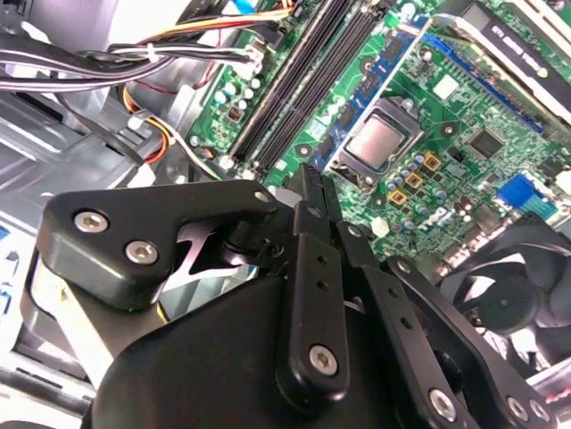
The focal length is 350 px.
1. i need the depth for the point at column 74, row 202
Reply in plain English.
The depth is 7.8cm.
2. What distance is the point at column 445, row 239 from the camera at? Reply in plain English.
Close to 30.4cm.
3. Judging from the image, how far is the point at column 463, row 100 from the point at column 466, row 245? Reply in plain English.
~12.6cm
